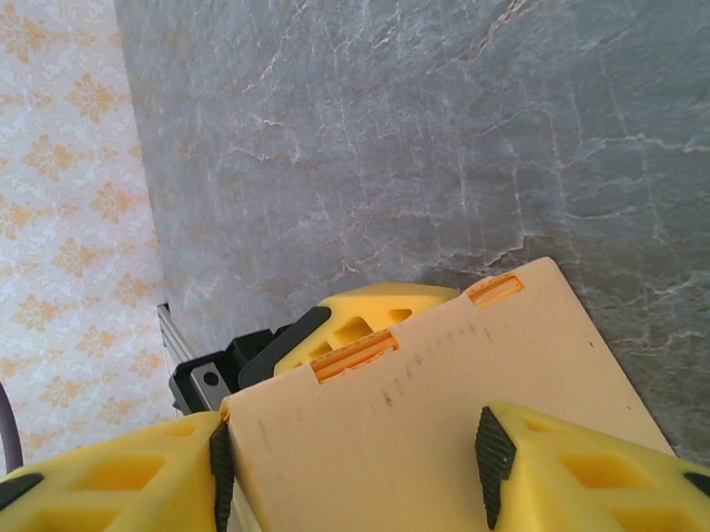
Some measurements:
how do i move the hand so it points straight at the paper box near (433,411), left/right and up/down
16 millimeters to the right and 2 millimeters up.
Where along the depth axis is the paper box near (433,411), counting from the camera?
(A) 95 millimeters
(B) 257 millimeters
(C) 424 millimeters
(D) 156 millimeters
A
